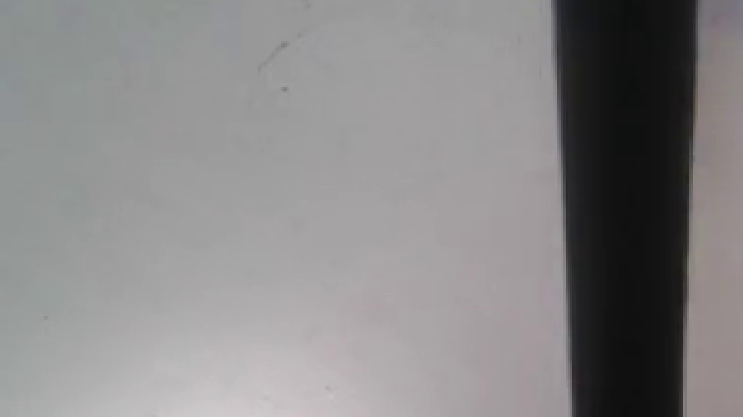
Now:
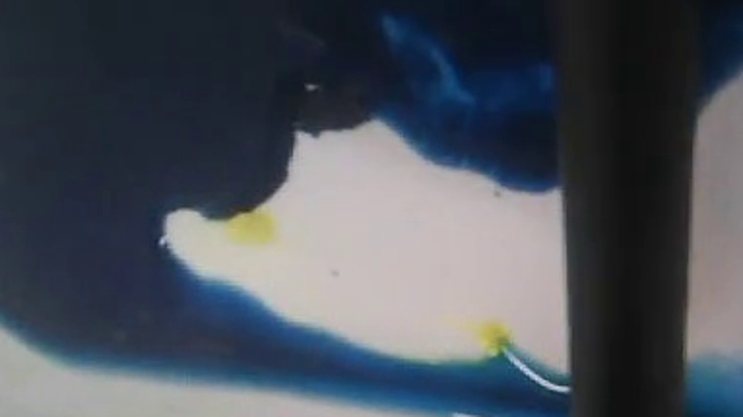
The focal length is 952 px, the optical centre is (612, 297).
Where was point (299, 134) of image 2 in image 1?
out of view
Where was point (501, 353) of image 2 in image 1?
out of view
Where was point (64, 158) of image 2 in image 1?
out of view
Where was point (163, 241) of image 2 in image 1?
out of view
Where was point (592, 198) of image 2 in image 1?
moved
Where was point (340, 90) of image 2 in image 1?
out of view
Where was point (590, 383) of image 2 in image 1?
moved
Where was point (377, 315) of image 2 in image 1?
out of view
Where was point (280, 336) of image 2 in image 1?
out of view
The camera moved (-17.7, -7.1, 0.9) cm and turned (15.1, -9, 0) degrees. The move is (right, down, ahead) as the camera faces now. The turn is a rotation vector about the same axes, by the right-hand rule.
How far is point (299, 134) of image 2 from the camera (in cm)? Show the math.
Same point in image 1: out of view, so can't triangulate
Estimated depth: about 11.5 cm
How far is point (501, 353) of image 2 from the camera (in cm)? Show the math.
Same point in image 1: out of view, so can't triangulate
Estimated depth: about 12.4 cm
